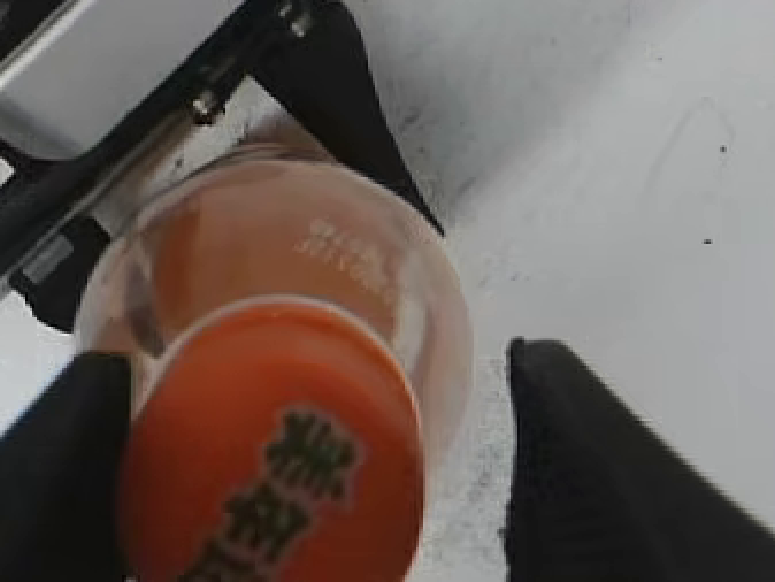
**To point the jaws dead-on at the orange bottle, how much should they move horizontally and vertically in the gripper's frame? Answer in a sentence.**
Before approaching the orange bottle, the arm must first move 4 millimetres to the left and 19 millimetres up.

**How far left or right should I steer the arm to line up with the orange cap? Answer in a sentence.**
Measured sideways from the fingers, the position of the orange cap is 5 millimetres to the left.

